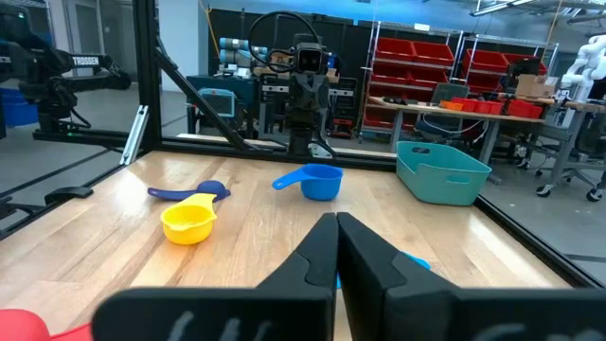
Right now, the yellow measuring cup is 314 mm from the gripper tips.
